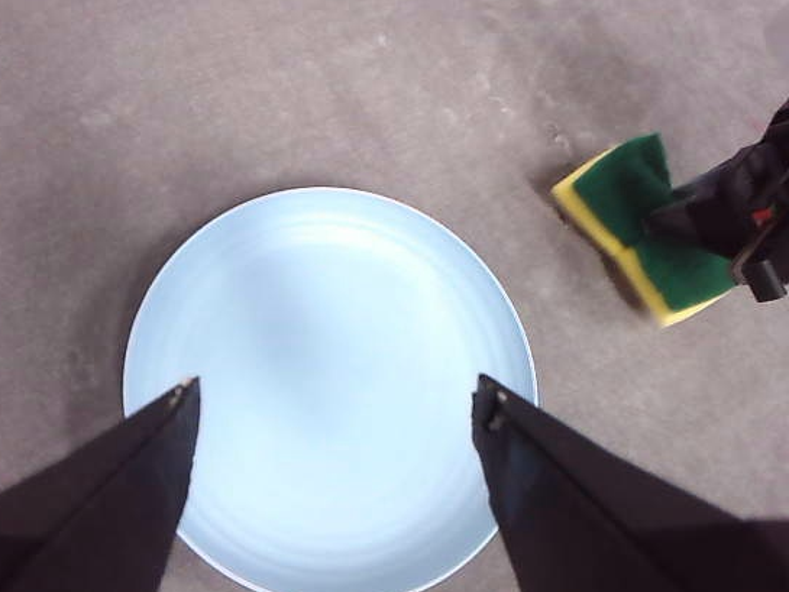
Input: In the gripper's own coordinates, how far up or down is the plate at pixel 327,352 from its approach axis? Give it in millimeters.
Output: Down: 90 mm
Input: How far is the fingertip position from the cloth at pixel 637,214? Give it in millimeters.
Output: 310 mm
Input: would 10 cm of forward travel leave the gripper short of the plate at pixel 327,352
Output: Yes
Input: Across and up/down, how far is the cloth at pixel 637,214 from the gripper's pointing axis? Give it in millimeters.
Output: Right: 174 mm, down: 35 mm
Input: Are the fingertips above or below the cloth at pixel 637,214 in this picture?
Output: Below
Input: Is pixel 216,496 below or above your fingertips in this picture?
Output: Below
